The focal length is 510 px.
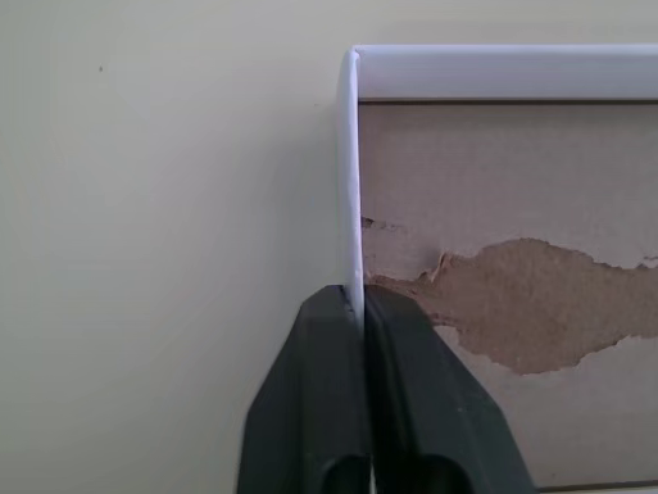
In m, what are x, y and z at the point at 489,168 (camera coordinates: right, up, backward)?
(0.036, 0.017, -0.116)

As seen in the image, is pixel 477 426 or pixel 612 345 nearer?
pixel 477 426

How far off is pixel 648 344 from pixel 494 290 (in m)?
0.039

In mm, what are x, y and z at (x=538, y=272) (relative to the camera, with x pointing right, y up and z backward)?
(47, -6, -114)

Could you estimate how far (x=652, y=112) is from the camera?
12.3 centimetres

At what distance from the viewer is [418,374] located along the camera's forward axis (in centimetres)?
6.6

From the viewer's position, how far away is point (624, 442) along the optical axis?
0.380 ft

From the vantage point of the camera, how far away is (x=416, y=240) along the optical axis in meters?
0.112

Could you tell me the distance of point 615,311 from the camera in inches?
4.58

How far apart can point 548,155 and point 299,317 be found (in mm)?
74

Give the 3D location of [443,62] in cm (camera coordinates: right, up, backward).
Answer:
(2.2, 3.6, -10.1)

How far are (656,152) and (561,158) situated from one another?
0.024 metres

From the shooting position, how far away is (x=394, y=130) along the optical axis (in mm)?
115

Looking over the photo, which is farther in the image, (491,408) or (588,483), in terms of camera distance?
(588,483)

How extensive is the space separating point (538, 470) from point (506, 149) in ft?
0.239

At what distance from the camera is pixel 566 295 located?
0.377 ft

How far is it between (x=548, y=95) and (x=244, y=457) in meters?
0.101

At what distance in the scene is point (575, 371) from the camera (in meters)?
0.115

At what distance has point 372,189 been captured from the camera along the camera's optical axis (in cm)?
11.3
